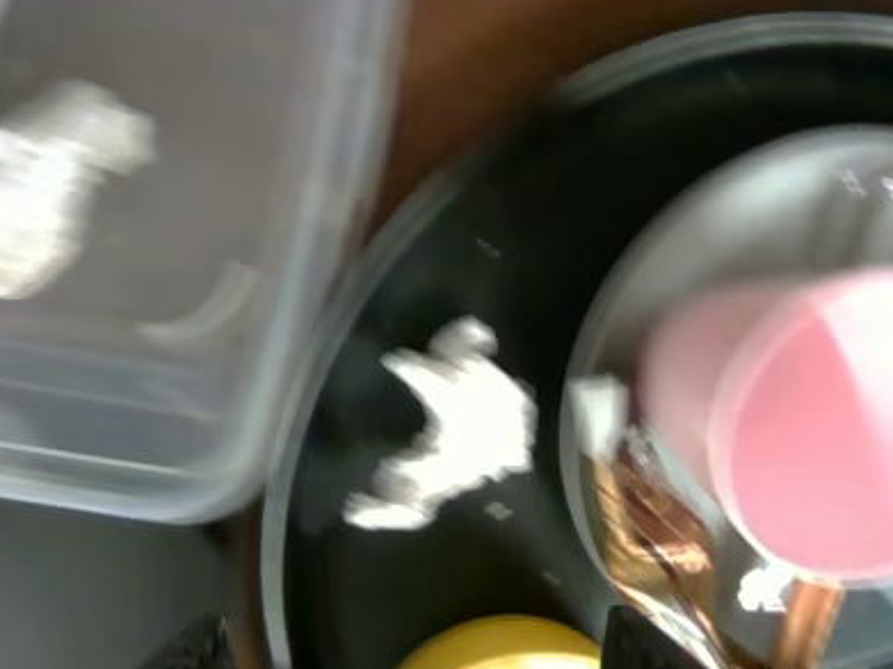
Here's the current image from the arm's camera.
<question>Which side of centre, right or left, is the only one the pink cup is absent from?</question>
<answer>Left.</answer>
<question>Relative to the gripper, which way, left or right in the camera view, is the pink cup's sideways misalignment?</question>
<answer>Right.</answer>
